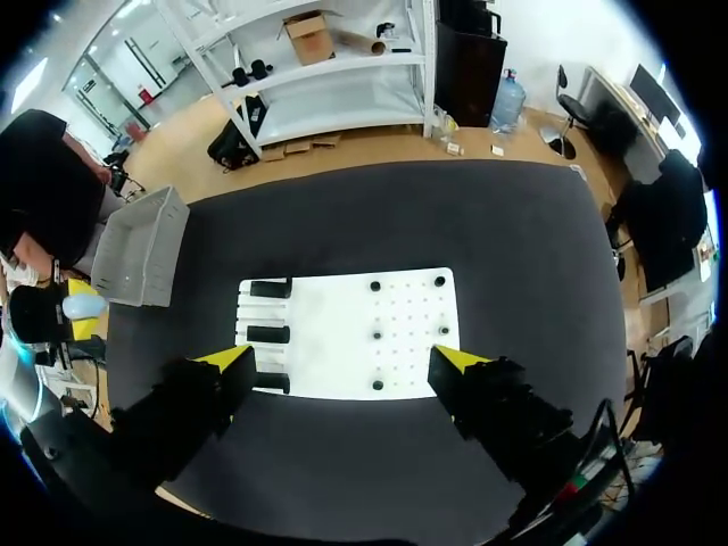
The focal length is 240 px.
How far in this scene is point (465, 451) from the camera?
0.688 feet

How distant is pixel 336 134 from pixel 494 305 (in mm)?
1445

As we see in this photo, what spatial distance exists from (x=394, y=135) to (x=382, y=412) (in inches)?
59.10

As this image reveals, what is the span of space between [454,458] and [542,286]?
0.859 feet

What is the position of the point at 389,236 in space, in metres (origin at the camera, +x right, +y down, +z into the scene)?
(0.054, -0.040, 0.323)

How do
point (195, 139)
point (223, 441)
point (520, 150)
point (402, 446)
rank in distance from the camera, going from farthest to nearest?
point (195, 139) > point (520, 150) > point (223, 441) > point (402, 446)

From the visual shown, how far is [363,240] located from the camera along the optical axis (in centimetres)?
32.7

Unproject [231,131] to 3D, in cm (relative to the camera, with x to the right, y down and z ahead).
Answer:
(-86.8, -98.4, 140.8)

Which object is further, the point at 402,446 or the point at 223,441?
the point at 223,441

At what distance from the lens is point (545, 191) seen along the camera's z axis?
30.2cm

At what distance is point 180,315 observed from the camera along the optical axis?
0.34 m

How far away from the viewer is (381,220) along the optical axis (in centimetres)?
33.3

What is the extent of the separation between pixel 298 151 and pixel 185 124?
2107 millimetres

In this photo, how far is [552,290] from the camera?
0.831 feet

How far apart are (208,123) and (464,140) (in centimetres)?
246.1

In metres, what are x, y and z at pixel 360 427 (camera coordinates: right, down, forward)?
(0.012, 0.197, 0.246)

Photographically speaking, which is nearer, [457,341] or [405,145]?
[457,341]

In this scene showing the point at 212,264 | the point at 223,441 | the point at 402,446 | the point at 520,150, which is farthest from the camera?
the point at 520,150

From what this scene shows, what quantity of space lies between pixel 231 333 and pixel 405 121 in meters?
1.41

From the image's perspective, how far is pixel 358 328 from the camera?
0.28 meters

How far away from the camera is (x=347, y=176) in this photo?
36.9 cm

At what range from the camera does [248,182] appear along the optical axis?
4.718 feet

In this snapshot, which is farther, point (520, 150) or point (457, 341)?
point (520, 150)
